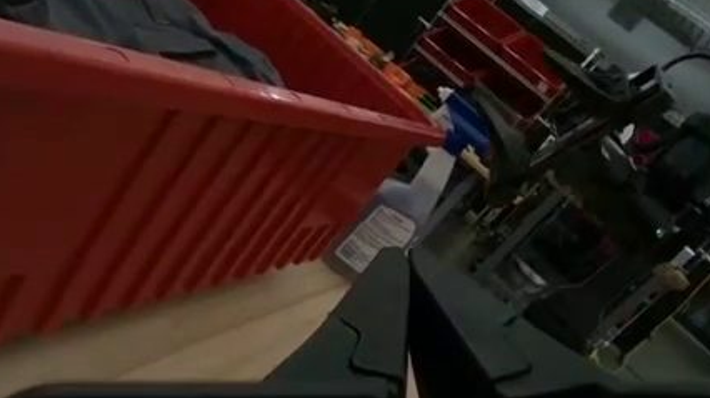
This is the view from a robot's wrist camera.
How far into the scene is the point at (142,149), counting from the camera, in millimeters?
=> 277 millimeters
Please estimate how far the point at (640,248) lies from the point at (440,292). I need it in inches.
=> 19.3 inches
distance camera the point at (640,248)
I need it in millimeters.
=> 501 millimeters
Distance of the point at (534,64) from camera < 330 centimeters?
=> no
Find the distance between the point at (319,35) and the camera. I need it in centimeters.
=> 66.8 centimeters
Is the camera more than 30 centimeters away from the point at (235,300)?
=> yes
